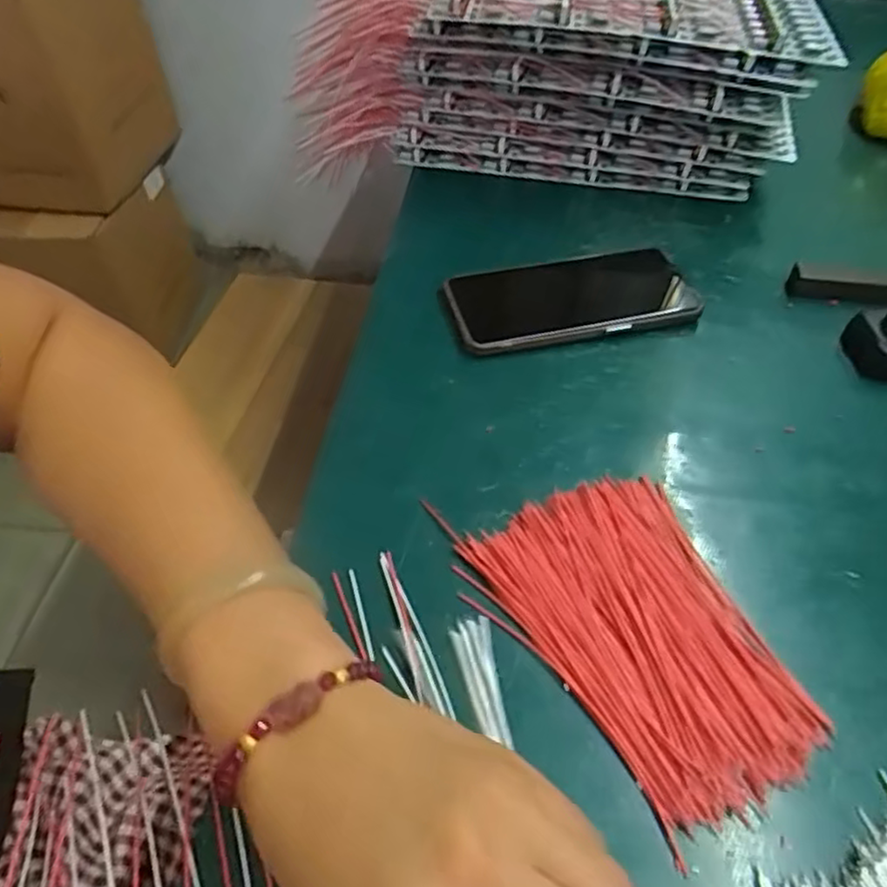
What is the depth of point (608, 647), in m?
0.305
